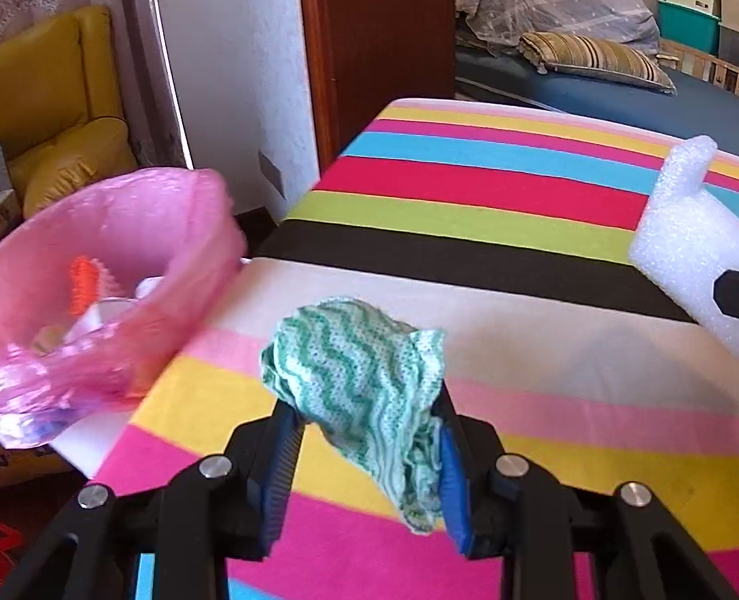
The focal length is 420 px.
What depth does the camera see the point at (129, 47) at? About 1.126 meters
For my depth test, please say which of the point at (357, 265) and the point at (396, 32) is the farther object. The point at (396, 32)
Please identify which of the point at (122, 353) and the point at (621, 34) is nearest the camera. The point at (122, 353)
How far back from the lens is the point at (710, 425)? About 0.140 meters
distance camera the point at (461, 90) About 1.489 meters
distance the point at (710, 425) and the point at (621, 34) About 2.130 meters
Estimate the true distance between the point at (129, 47) and the point at (396, 32). About 1.151 meters
